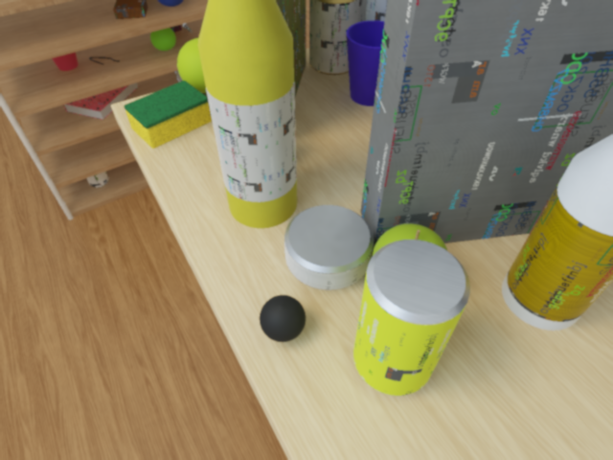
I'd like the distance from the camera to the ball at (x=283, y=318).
362 mm

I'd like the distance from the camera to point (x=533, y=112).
347 mm

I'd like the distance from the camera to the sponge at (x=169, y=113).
550 mm

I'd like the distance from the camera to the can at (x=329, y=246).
414 mm

